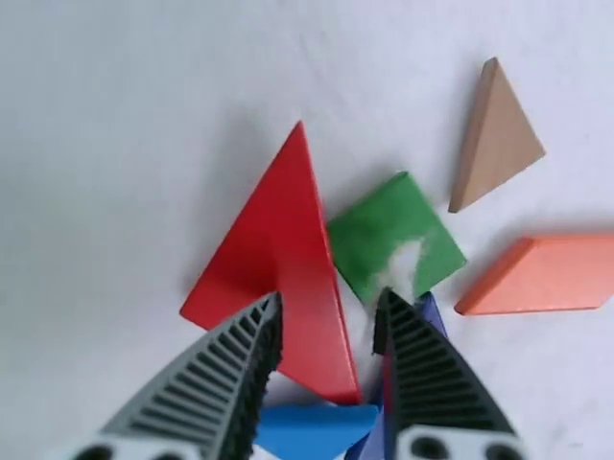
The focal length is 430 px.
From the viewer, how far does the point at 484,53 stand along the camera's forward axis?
13.8cm

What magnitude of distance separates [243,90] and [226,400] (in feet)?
0.293

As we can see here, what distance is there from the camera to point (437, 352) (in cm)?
9.8

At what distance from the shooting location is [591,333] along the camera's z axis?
15.5cm

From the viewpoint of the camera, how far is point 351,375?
0.136 metres

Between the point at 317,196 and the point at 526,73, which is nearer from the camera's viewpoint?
the point at 317,196

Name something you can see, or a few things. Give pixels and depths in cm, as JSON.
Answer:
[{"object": "red triangle", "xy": [278, 248], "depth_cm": 12.5}, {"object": "orange parallelogram", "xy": [541, 276], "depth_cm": 14.1}, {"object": "blue triangle", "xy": [311, 429], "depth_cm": 13.5}, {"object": "tan triangle", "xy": [494, 145], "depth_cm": 13.4}, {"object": "green square", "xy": [384, 230], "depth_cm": 13.3}]

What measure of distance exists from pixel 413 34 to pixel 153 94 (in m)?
0.081

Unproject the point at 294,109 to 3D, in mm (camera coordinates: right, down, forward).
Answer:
(-4, -38, 135)

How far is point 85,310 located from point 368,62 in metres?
0.117

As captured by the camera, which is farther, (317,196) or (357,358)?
(357,358)

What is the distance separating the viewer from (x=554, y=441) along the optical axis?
15.9 centimetres

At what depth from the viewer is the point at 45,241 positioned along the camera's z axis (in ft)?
0.430

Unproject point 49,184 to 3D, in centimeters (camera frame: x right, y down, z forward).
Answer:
(-7.7, -1.4, 12.9)

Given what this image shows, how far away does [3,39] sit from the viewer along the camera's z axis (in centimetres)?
12.4

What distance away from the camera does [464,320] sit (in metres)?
0.149

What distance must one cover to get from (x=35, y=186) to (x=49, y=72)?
3.3 centimetres
